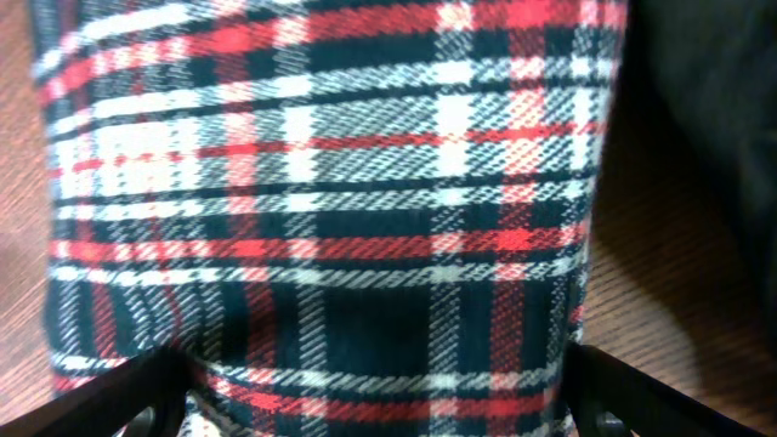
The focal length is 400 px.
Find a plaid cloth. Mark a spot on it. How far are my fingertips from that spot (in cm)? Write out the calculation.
Where the fingertips would meet: pixel (384, 361), depth ≈ 9.5 cm
Plaid cloth: pixel (324, 155), depth ≈ 9.0 cm
Forward = object depth - fingertip depth = 9.0 - 9.5 = -0.5 cm
Right of the fingertips ≈ -1.3 cm
Down from the fingertips ≈ -4.9 cm
Total distance = sqrt(forward^2 + right^2 + down^2) = sqrt((-0.5)^2 + (-1.3)^2 + (-4.9)^2) = 5.1 cm
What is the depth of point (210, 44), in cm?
9.2
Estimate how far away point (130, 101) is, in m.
0.098
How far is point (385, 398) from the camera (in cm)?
8.6
